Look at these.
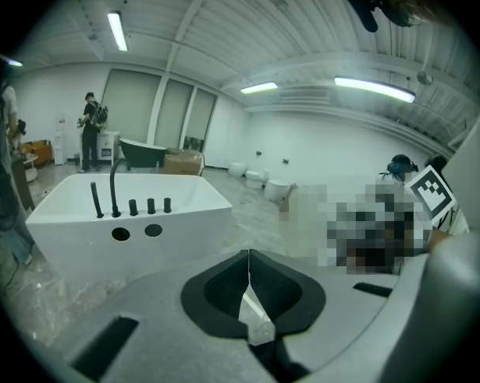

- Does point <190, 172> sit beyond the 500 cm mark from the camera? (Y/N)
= N.
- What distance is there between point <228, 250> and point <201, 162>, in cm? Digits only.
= 210
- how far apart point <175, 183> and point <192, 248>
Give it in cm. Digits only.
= 75
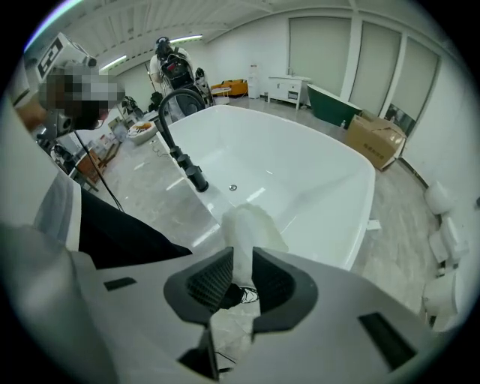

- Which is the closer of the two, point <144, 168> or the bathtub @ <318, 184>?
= bathtub @ <318, 184>
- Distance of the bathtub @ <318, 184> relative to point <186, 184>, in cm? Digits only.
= 125
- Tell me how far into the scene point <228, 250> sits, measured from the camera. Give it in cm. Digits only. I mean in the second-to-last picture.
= 122
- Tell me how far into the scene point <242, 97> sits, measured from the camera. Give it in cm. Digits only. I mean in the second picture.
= 354
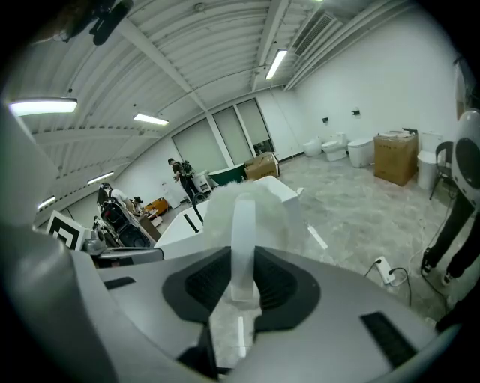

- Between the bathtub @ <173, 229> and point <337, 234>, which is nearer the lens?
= point <337, 234>
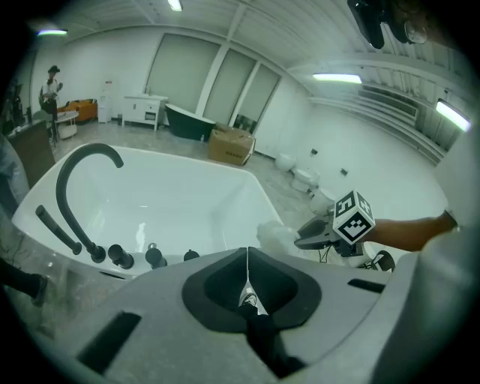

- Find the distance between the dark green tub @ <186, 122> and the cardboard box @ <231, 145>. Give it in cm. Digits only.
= 130
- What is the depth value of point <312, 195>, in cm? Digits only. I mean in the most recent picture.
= 282
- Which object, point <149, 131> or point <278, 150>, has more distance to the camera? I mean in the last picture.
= point <278, 150>
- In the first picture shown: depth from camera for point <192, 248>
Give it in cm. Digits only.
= 89
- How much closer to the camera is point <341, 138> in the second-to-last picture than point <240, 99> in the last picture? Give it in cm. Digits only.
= 60
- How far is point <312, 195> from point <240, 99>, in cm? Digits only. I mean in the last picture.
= 339
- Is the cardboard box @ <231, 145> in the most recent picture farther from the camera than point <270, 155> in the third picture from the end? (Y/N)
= Y.
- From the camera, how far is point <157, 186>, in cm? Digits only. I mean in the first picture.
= 113
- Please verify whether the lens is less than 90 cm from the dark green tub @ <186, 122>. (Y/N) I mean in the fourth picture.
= N.
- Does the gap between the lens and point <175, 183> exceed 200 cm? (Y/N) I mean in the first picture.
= N.
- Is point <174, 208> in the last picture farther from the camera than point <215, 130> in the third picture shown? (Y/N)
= N.
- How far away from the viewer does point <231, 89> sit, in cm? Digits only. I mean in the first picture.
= 315
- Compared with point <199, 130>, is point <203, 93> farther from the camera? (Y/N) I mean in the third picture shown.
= N.
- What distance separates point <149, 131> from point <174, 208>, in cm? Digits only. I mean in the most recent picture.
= 262
